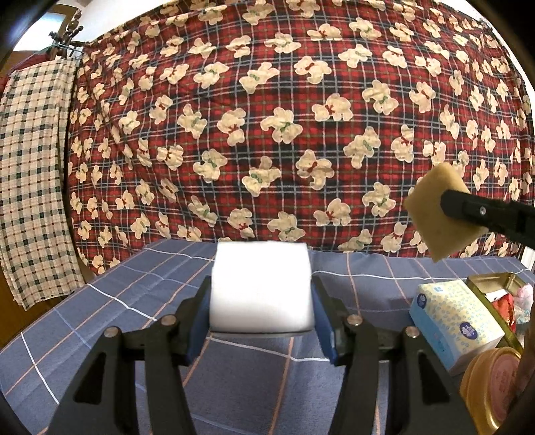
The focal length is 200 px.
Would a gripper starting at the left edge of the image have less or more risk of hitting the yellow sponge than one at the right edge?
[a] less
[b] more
a

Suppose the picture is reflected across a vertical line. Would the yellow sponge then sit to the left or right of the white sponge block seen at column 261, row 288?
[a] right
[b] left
b

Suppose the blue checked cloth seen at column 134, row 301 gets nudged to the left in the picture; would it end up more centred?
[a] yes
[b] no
b

